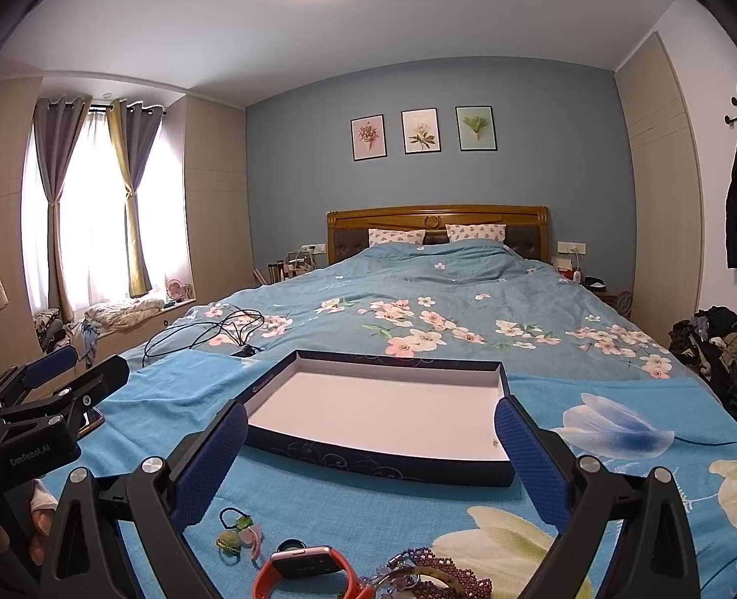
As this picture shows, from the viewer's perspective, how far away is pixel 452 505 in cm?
19.2

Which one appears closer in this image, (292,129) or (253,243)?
(292,129)

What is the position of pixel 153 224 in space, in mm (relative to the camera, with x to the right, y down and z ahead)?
(-1888, -695, 2142)

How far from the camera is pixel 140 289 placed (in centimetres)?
202.9

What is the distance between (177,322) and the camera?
41.02 inches

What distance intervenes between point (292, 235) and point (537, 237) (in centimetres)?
213.6

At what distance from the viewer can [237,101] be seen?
2409 millimetres

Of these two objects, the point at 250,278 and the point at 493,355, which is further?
the point at 250,278

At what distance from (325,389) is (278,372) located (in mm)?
72

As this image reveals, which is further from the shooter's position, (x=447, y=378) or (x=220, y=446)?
(x=447, y=378)

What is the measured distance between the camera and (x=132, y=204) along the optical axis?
74.32 inches

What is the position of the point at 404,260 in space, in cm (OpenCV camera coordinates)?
(23.6, -25.6, 196.6)

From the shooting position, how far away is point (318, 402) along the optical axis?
1.180 ft

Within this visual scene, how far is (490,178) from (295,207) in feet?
5.69

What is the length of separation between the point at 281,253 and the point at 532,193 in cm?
232.5

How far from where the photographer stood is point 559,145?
1815 millimetres

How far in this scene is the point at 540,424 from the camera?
271mm
